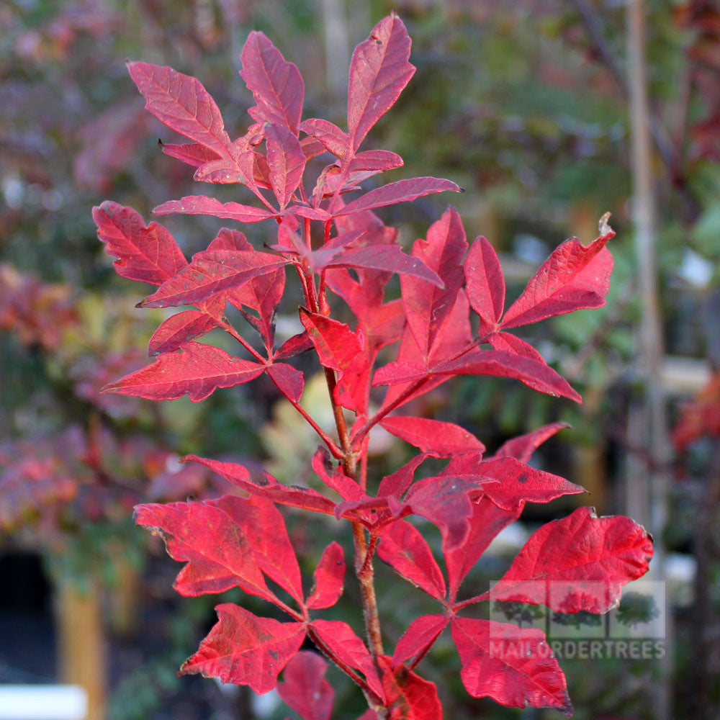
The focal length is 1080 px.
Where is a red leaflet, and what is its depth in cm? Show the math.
Position in the image: (578, 564)
Opposite edges: (490, 591), (651, 541)
Size in pixels = √((651 - 490)² + (591 - 541)²) = 169 px
Real size ≈ 6.0 cm
Distance = focal length × real size / size in pixels = 1080 × 6.0 / 169 = 38.3 cm
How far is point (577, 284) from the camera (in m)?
0.382
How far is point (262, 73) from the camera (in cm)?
38.7
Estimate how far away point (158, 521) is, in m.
0.374
